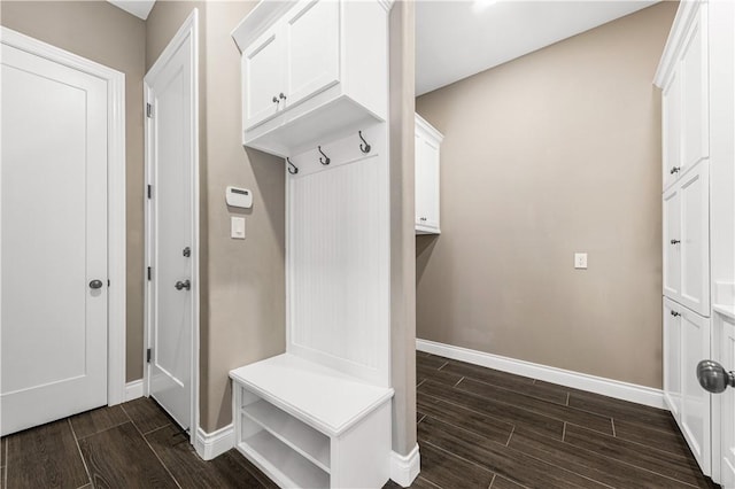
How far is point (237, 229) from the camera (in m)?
1.704
